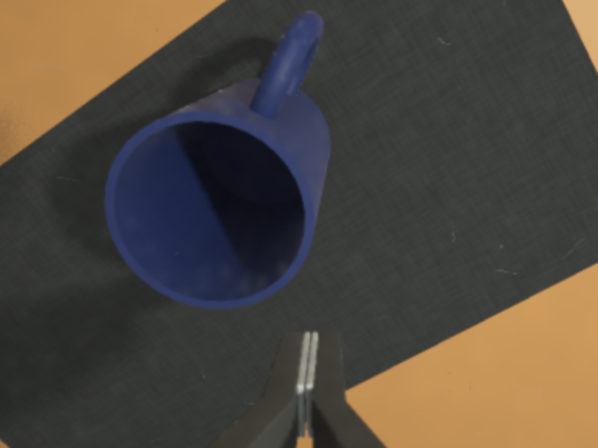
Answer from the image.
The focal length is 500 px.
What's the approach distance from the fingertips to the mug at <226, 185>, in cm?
12.7
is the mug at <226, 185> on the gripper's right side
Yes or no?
no
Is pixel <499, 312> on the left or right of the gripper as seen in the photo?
right
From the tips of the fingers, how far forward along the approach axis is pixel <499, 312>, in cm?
12.9
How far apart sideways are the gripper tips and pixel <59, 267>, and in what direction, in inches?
left 6.1
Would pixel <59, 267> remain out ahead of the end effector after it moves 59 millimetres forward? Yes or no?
yes
